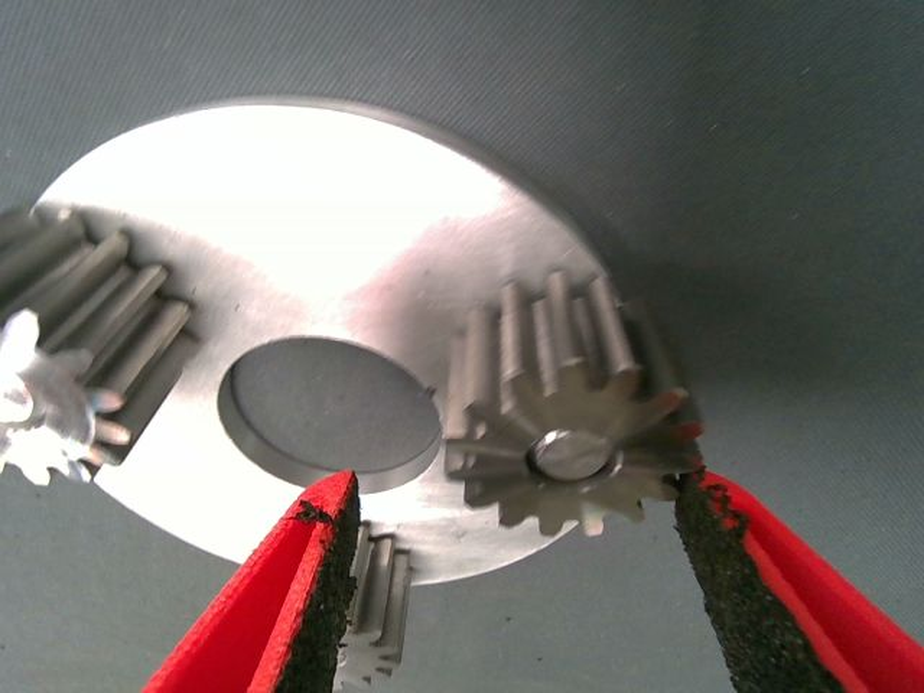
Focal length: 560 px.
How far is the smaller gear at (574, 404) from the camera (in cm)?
8.6
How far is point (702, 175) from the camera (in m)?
0.10
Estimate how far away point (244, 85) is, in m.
0.09
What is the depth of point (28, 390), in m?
0.08
